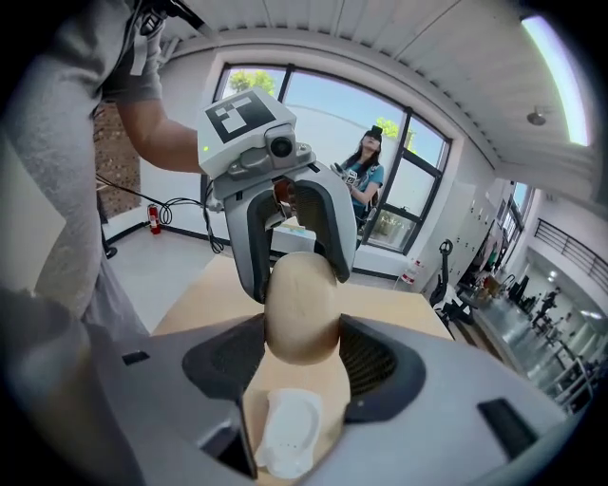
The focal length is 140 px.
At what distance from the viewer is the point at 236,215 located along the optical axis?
0.359 ft

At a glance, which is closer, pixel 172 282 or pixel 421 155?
pixel 172 282

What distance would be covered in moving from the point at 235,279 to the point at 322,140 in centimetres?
194.7

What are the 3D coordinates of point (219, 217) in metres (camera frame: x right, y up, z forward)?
(-1.176, 0.397, 1.876)

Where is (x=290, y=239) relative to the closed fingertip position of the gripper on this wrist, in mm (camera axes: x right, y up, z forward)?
(-149, 129, 1785)

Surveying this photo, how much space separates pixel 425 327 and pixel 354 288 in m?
0.349

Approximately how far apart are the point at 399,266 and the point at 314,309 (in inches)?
104.75

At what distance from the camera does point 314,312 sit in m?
0.091

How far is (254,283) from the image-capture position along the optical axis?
9.9cm

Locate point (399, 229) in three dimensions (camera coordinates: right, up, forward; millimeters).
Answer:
(1672, 279, 2178)

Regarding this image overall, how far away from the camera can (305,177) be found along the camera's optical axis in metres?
0.121

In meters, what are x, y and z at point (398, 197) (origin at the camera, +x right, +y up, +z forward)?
(1.494, 0.737, 1.917)

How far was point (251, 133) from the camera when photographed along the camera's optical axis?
9.8cm

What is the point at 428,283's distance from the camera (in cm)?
175.6

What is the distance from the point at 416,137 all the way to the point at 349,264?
2694 mm

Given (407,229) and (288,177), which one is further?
(407,229)

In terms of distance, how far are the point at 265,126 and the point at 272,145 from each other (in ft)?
0.061

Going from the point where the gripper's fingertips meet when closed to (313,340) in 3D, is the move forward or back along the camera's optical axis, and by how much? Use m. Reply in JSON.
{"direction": "back", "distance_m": 0.022}

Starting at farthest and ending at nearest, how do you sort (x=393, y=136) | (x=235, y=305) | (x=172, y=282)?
(x=393, y=136) > (x=172, y=282) > (x=235, y=305)

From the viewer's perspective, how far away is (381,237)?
2.272 m

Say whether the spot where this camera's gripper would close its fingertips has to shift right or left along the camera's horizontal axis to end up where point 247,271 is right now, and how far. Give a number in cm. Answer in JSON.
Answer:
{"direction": "left", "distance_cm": 3.3}

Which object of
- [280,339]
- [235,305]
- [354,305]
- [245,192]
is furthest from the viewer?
[354,305]

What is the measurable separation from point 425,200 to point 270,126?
110.58 inches

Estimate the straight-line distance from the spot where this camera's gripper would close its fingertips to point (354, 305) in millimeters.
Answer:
452

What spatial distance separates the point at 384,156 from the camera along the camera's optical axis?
166.5 centimetres

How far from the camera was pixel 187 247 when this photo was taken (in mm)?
1762
